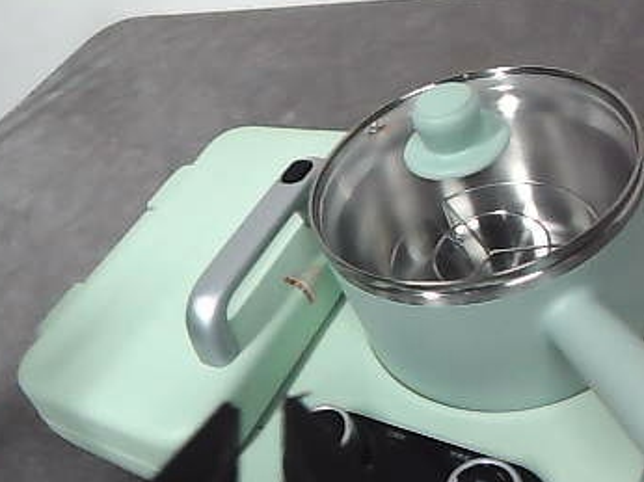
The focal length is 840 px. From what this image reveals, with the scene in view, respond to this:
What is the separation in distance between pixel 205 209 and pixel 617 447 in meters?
0.30

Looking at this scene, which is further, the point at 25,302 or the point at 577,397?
the point at 25,302

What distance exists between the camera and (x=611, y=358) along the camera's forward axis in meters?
0.34

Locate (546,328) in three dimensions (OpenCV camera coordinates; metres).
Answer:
(0.096, 0.037, 0.370)

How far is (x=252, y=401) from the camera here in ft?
1.46

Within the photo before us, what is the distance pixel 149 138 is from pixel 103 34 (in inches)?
13.17

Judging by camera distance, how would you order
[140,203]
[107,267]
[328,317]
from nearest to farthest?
[328,317], [107,267], [140,203]

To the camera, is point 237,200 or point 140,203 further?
point 140,203

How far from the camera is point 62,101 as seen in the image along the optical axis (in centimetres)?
99.2

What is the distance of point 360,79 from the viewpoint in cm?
79.1

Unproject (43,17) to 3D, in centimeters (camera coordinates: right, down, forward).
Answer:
(-41.5, -33.4, 122.3)

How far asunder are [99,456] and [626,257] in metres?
0.36

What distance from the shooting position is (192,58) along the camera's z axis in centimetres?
95.6

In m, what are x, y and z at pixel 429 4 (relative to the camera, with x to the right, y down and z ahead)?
(0.107, -0.238, 0.851)

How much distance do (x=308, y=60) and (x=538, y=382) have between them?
53.7cm

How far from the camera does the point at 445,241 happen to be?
413 millimetres

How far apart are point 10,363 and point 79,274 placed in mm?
98

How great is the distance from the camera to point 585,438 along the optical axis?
1.275 feet

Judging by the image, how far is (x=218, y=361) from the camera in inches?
17.57

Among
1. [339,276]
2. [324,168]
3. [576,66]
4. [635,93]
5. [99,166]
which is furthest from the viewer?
[99,166]

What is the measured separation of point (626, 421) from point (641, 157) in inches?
4.63

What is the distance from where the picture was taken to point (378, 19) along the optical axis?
868mm

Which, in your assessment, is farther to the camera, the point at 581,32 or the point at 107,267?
the point at 581,32
